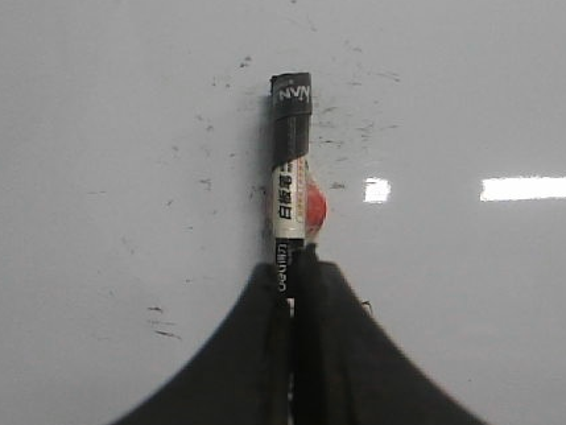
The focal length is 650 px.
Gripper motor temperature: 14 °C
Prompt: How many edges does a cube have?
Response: Twelve edges

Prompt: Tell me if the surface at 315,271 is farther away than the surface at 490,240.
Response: no

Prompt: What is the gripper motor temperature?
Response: The gripper motor temperature is 14 °C.

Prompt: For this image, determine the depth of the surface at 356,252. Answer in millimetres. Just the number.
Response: 330

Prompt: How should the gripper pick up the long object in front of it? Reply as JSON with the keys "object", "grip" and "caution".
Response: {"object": "whiteboard marker", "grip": "close gently across the middle of the barrel", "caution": "do not pull on the cap, as it may come off"}

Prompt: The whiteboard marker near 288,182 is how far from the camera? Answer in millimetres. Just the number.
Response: 306

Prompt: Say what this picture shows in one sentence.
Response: A robot gripper is close to a black whiteboard marker on a smudged white surface, with a red shape partly hidden behind the marker.

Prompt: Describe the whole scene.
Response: A black whiteboard marker with a pale label rests against a white surface that has scattered dark smudges. Something red and rounded shows partly from behind the marker, and bright light reflects on the right. Dark, blurry gripper parts reach in from the bottom of the view.

